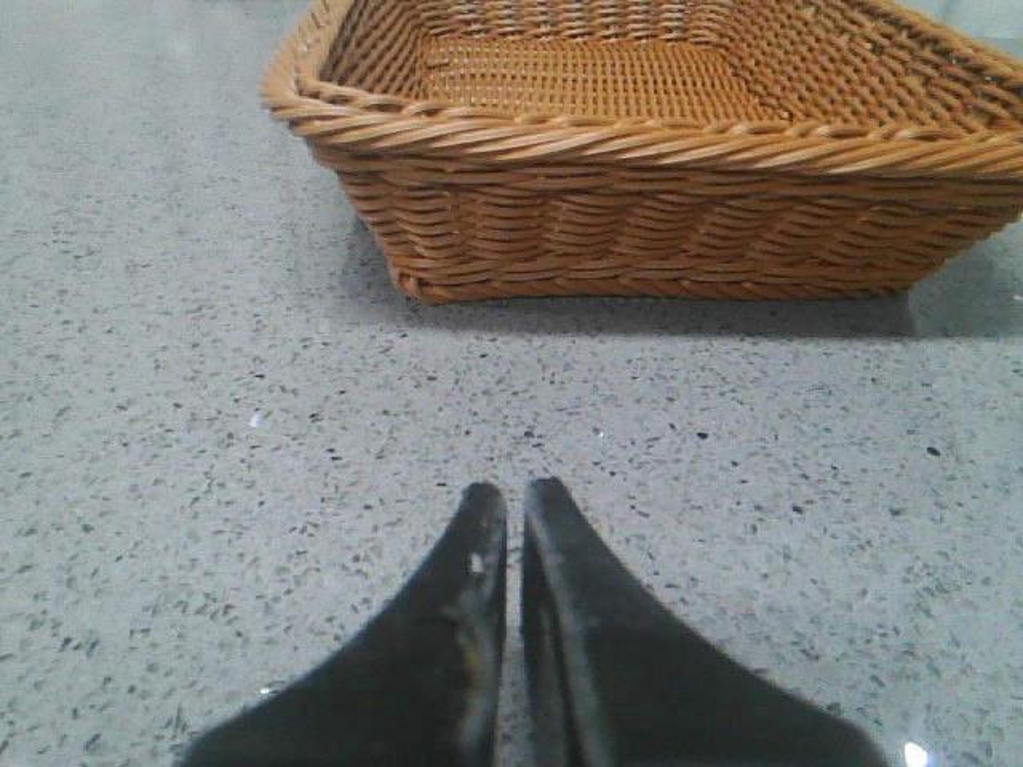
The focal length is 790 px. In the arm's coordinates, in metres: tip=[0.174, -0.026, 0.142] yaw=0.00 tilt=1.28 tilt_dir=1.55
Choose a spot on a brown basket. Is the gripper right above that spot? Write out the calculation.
Brown basket: at (672, 178)
Where the gripper would land: (487, 712)
Gap right in the image ≈ 0.040 m
Gap up in the image ≈ 0.114 m
Image right, in the arm's axes = (cos(yaw), sin(yaw)) = (cos(0.00), sin(0.00)) = (1.000, 0.000)
Image up, in the arm's axes = (-sin(yaw), cos(yaw)) = (0.000, 1.000)
Move = gap right × image right + gap up × image up = 0.040 × (1.000, 0.000) + 0.114 × (0.000, 1.000) = (0.040, 0.114) m
New position = tip + move = (0.174, -0.026) + (0.040, 0.114) = (0.214, 0.088) m
Distance to move = √(0.040² + 0.114²) = 0.121 m
Lined up (within 0.02 m)? 0.121 ≥ 0.02, so no
